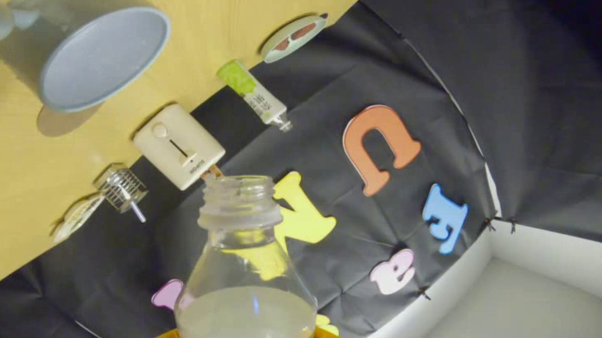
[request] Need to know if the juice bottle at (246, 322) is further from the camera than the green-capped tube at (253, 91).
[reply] No.
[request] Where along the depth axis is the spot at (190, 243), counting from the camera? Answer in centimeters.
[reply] 74.8
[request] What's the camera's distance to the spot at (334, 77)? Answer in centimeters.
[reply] 83.4
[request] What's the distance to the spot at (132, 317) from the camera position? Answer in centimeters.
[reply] 68.4
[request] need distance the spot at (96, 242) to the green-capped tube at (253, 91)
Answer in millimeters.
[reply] 728
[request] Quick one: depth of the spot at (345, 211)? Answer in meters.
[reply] 0.890
